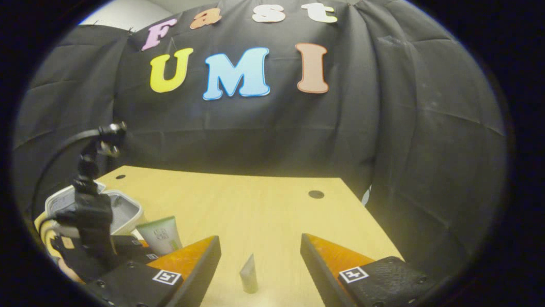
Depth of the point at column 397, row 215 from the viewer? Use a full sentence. From the lens, the point at column 397, row 215 is about 49.9 centimetres away.
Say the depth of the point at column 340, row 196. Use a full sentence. The point at column 340, row 196 lies at roughly 51.9 centimetres from the camera.
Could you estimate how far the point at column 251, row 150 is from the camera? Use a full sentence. The distance from the camera to the point at column 251, row 150 comes out to 77.8 centimetres.
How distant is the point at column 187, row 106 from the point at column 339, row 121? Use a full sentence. The distance from the point at column 339, row 121 to the point at column 187, row 106 is 75.9 centimetres.
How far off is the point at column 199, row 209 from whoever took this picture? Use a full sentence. By my estimate, the point at column 199, row 209 is 42.3 centimetres from the camera.
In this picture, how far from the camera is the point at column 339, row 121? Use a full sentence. The range from the camera to the point at column 339, row 121 is 72.0 centimetres.
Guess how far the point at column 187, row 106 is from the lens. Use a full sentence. The camera sees the point at column 187, row 106 at a depth of 75.1 centimetres.
